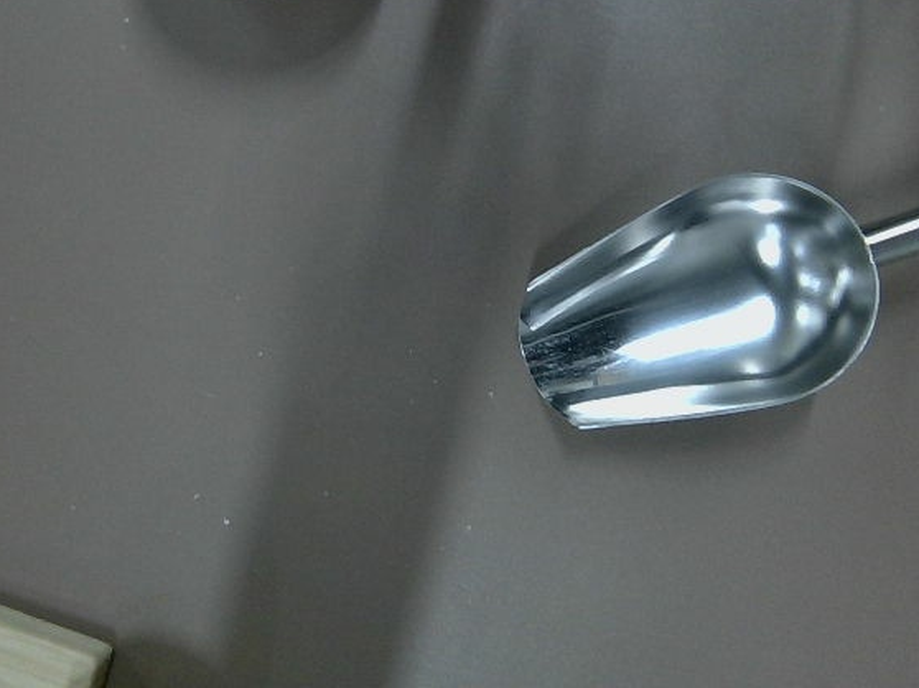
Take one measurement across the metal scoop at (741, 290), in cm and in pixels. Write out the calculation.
Real size ≈ 9.6 cm
Endpoints: (725, 178), (758, 406)
Size in the image = √((758 - 725)² + (406 - 178)²) = 230 px
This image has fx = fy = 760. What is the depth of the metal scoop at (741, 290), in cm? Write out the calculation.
Depth = focal length × real size / size in the image = 760 × 9.6 / 230 = 31.7 cm
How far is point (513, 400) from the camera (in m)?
0.362
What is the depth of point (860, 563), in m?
0.340
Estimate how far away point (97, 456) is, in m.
0.382
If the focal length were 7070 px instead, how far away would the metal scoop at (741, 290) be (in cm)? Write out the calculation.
Depth = focal length × real size / size in the image = 7070 × 9.6 / 230 = 295.1 cm
